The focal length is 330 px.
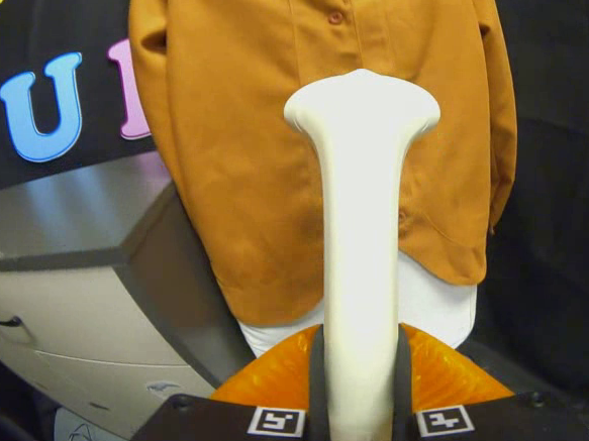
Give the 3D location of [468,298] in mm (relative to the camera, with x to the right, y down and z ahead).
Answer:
(308, 173, 533)

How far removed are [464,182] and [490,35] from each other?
23.5 cm

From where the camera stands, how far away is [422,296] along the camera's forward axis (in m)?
0.482

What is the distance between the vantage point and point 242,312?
0.411 meters

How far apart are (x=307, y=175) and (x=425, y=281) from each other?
27.5cm

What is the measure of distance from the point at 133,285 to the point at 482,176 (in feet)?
1.413

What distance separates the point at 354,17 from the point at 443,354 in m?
0.343

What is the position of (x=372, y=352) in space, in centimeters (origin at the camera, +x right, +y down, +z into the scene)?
(2.6, 5.8, 11.3)

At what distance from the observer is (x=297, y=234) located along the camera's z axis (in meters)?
0.367

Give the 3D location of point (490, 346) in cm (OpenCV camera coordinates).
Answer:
(62.2, 51.5, 89.7)

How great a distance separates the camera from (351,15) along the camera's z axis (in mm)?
275

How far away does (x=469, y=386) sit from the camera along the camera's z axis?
3.20 inches

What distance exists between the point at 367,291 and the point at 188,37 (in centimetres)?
31.3

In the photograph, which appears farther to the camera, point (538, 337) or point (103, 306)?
point (538, 337)

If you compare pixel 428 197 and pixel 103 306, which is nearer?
pixel 103 306

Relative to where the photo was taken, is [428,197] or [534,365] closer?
[428,197]

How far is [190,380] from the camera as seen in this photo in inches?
13.13

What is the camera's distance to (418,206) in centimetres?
39.0

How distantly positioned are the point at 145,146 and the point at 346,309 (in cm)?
88.1

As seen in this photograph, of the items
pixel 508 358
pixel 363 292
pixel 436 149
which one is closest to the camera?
pixel 363 292

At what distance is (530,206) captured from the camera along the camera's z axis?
0.668m

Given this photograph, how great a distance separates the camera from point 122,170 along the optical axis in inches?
17.07

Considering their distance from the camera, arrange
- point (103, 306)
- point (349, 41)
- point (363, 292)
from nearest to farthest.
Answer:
point (363, 292), point (103, 306), point (349, 41)
